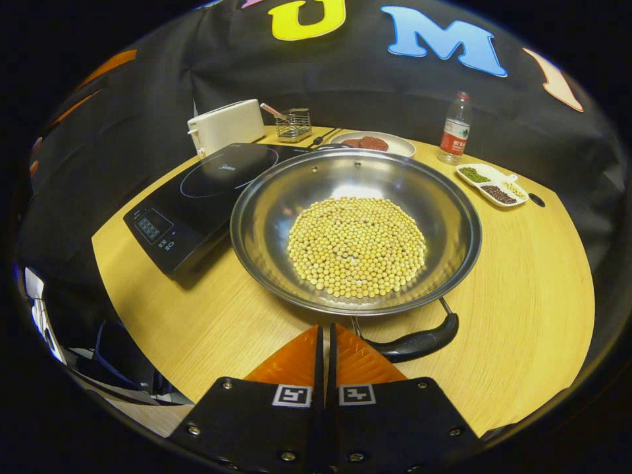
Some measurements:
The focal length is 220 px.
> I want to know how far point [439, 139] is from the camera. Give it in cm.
49.1 centimetres.
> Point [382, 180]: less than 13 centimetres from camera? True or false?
False.
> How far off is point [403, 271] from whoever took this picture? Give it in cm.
21.0 centimetres.
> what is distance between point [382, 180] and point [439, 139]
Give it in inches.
16.6 inches.
